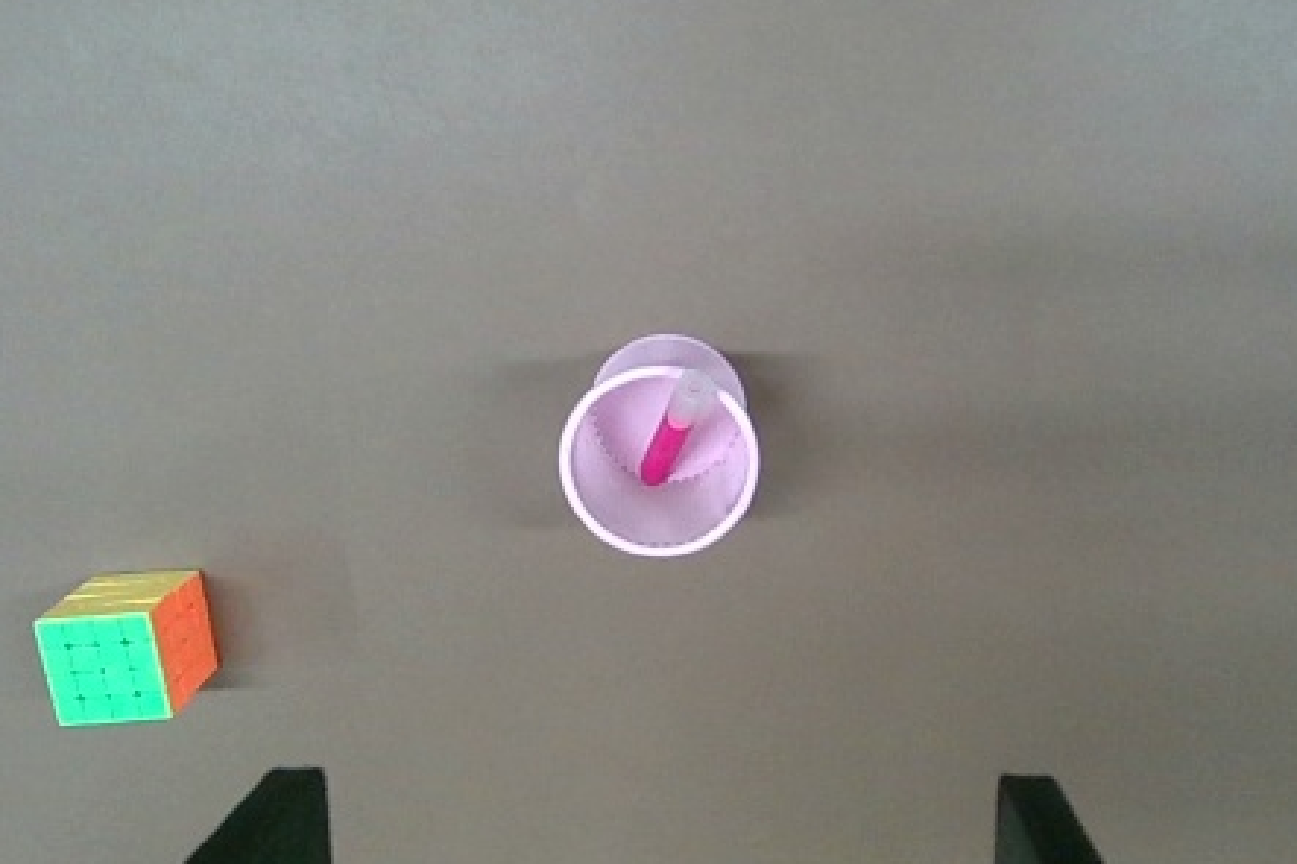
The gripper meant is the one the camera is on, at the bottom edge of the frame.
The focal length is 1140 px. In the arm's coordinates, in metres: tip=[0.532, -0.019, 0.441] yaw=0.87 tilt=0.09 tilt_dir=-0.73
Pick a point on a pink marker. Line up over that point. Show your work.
Pink marker: pixel (689, 402)
Going straight down, the gripper lands at: (717, 384)
Error right in the picture ≈ -0.010 m
Error up in the picture ≈ 0.007 m
Picture right, in the arm's axes = (cos(yaw), sin(yaw)) = (cos(0.87), sin(0.87)) = (0.645, 0.764)
Picture up, in the arm's axes = (-sin(yaw), cos(yaw)) = (-0.764, 0.645)
Move = error right · picture right + error up · picture up = -0.010 · (0.645, 0.764) + 0.007 · (-0.764, 0.645) = (-0.012, -0.003) m
Goal = tip + move = (0.532, -0.019) + (-0.012, -0.003) = (0.520, -0.022) m
Distance to move = √((-0.012)² + (-0.003)²) = 0.012 m
Lined up before moving (within 0.02 m)? 0.012 < 0.02, so yes
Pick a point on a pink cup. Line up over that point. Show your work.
Pink cup: pixel (683, 516)
Going straight down, the gripper lands at: (717, 384)
Error right in the picture ≈ -0.017 m
Error up in the picture ≈ -0.057 m
Picture right, in the arm's axes = (cos(yaw), sin(yaw)) = (cos(0.87), sin(0.87)) = (0.645, 0.764)
Picture up, in the arm's axes = (-sin(yaw), cos(yaw)) = (-0.764, 0.645)
Move = error right · picture right + error up · picture up = -0.017 · (0.645, 0.764) + (-0.057) · (-0.764, 0.645) = (0.033, -0.050) m
Goal = tip + move = (0.532, -0.019) + (0.033, -0.050) = (0.565, -0.069) m
Distance to move = √(0.033² + (-0.050)²) = 0.060 m
Lined up before moving (within 0.02 m)? 0.060 ≥ 0.02, so no
